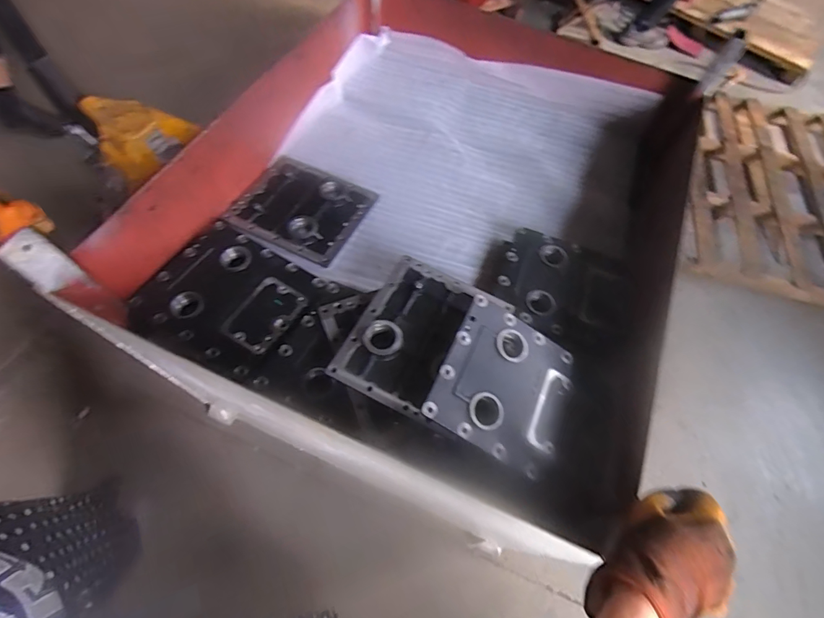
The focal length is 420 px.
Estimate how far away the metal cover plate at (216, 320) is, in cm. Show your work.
Edge pixels: (153, 276), (324, 368)
True span ≈ 33.0 cm
Span in the image = √((324 - 153)² + (368 - 276)²) = 194 px
Distance = focal length · true span / span in the image = 420 · 33.0 / 194 = 71.4 cm
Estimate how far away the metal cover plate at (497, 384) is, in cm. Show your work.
Edge pixels: (447, 350), (562, 418)
True span ≈ 20.0 cm
Span in the image = √((562 - 447)² + (418 - 350)²) = 134 px
Distance = focal length · true span / span in the image = 420 · 20.0 / 134 = 62.7 cm
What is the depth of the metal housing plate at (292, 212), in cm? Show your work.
Edge pixels: (225, 218), (377, 197)
True span ≈ 31.7 cm
Span in the image = √((377 - 225)² + (218 - 197)²) = 153 px
Distance = focal length · true span / span in the image = 420 · 31.7 / 153 = 87.0 cm
